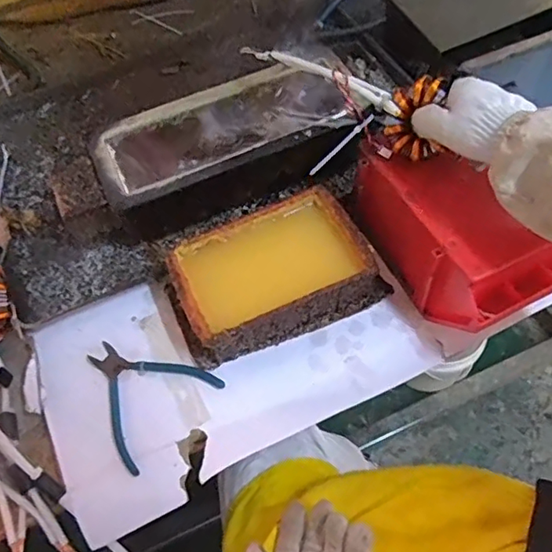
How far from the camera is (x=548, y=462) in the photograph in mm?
1278

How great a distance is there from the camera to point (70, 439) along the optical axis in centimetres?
56.3

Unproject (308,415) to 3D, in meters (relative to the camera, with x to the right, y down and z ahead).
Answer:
(0.033, 0.143, 0.564)

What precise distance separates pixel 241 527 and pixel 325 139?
1.492 feet

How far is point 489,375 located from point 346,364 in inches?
30.11

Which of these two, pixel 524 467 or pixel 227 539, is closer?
pixel 227 539

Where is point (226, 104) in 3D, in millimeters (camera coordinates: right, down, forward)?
(-62, -218, 703)

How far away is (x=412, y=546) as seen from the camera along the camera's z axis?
497mm

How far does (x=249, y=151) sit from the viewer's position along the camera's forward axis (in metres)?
0.655

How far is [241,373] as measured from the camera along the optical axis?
591mm

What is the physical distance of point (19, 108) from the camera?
0.838m

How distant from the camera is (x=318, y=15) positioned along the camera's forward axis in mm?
905

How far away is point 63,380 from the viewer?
0.597 metres

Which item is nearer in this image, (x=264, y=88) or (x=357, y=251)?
(x=357, y=251)

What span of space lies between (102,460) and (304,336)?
243mm

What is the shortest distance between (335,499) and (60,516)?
27.7 centimetres

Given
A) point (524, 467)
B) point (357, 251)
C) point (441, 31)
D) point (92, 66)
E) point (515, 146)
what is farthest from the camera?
point (524, 467)

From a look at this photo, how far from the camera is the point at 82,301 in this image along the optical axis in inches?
25.76

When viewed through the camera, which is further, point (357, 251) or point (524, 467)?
point (524, 467)

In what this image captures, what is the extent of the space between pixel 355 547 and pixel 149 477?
20.6cm

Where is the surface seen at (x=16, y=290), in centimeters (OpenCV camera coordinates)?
(-31.1, 1.7, 66.5)

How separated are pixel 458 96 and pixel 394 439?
962mm

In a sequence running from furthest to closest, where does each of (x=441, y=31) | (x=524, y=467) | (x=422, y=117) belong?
(x=524, y=467) > (x=441, y=31) > (x=422, y=117)
